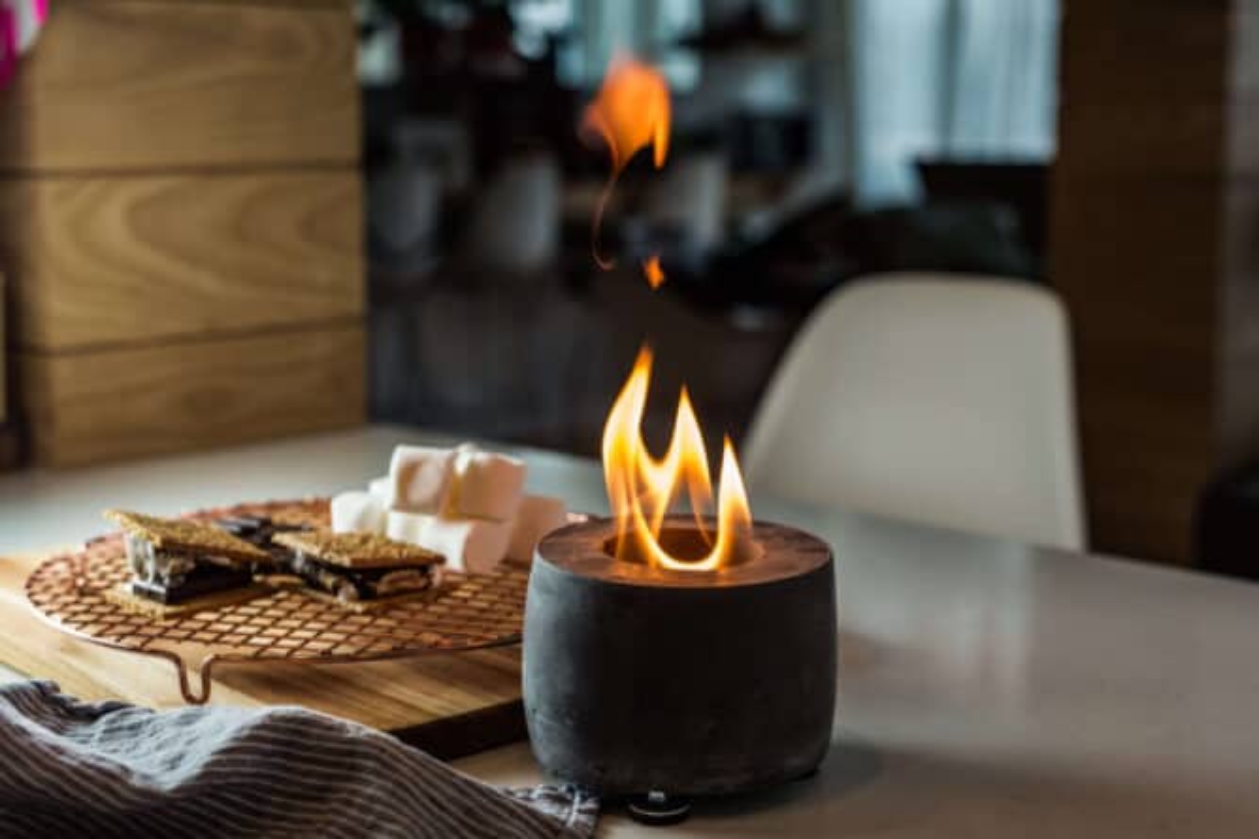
Relative to the camera, is the wire cooling rack farther off than the fire bowl? Return JSON.
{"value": true}

Checking: how far is the graham cracker located at 187,536 from my camera right now (m)? Return JSON.
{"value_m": 1.22}

Any idea how far the wire cooling rack located at 272,611 is from the graham cracker located at 187,536 (m)? Return JSON.
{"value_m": 0.05}

Kindly provide the distance between the fire bowl located at 679,664 and the marshmallow located at 466,542. Report lengths in m. Return JSON.
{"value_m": 0.28}

The marshmallow located at 466,542 or pixel 217,21: which one is nearer the camera? Return JSON.
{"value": "marshmallow located at 466,542"}

In this picture, how far from the camera is pixel 240,236 (m)? Return JSON.
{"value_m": 1.85}

Compute the depth of pixel 276,283 in camera coordinates. Report lengths in m. Return JSON.
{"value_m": 1.88}

depth of pixel 44,625
Report lengths in m. Return JSON.
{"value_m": 1.23}

